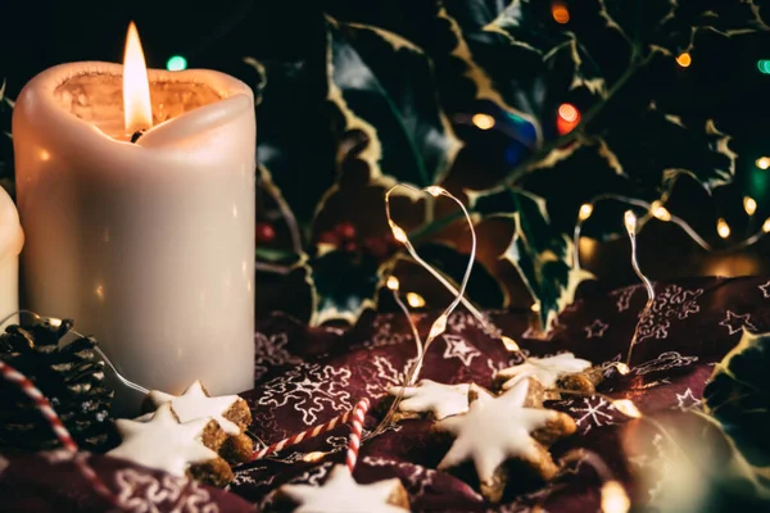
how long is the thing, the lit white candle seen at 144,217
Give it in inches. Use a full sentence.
The estimate for the length of the lit white candle seen at 144,217 is 3.8 inches.
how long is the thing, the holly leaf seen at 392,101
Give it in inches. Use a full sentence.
The estimate for the length of the holly leaf seen at 392,101 is 2.7 inches.
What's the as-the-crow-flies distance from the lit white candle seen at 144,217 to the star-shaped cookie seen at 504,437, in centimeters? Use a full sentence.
The 3D distance between the lit white candle seen at 144,217 and the star-shaped cookie seen at 504,437 comes to 11.4 centimeters.
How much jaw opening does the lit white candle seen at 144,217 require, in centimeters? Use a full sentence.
Side to side, the width of the lit white candle seen at 144,217 is about 6.6 centimeters.
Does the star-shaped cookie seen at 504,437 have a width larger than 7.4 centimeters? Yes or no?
no
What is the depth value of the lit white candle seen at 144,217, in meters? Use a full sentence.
The lit white candle seen at 144,217 lies at roughly 0.337 meters from the camera.
